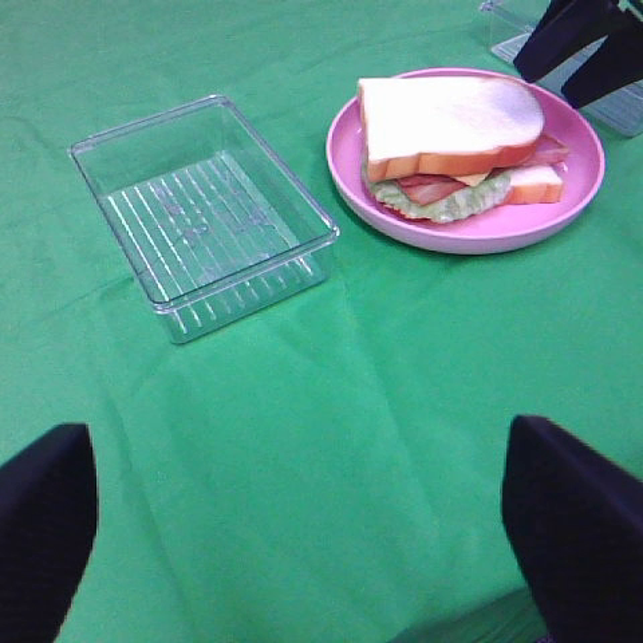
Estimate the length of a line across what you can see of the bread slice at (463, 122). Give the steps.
Physical span ≈ 13.5 cm
Endpoints: (365, 130), (542, 117)
Span in the image = sqrt((542 - 365)^2 + (130 - 117)^2) = 177 px
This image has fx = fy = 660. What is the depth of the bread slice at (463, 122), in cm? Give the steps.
Distance from the camera = focal length * physical span / span in the image = 660 * 13.5 / 177 = 50.3 cm
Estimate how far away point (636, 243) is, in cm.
48.3
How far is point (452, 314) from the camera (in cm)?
44.7
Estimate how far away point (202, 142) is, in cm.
55.4
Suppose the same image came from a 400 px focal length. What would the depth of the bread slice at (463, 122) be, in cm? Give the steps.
Distance from the camera = focal length * physical span / span in the image = 400 * 13.5 / 177 = 30.5 cm
